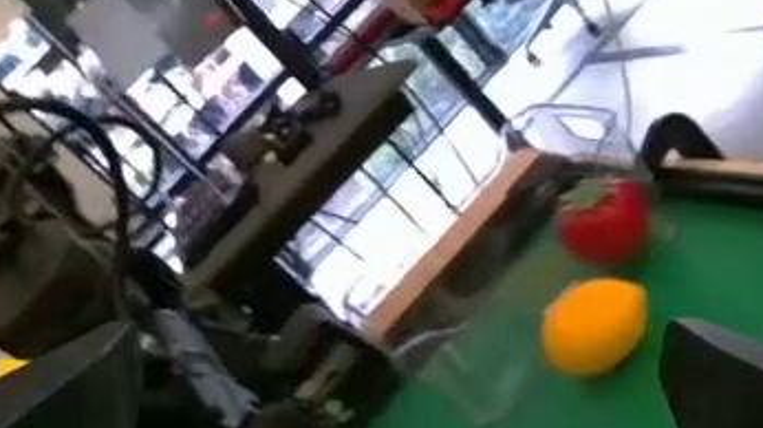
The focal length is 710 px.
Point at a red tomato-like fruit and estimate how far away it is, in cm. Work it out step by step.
Location: (605, 215)
Opposite edges: (559, 221), (649, 221)
Span in the image = 649 − 559 = 90 px
True span ≈ 6.6 cm
Distance from the camera = focal length × true span ÷ span in the image = 710 × 6.6 ÷ 90 = 52.1 cm
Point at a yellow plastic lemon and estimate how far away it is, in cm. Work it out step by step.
Location: (594, 316)
Opposite edges: (543, 327), (645, 327)
Span in the image = 645 − 543 = 102 px
True span ≈ 6.6 cm
Distance from the camera = focal length × true span ÷ span in the image = 710 × 6.6 ÷ 102 = 45.9 cm
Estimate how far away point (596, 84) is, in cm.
309.8
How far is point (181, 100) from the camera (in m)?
3.02
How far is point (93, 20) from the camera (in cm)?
312.3
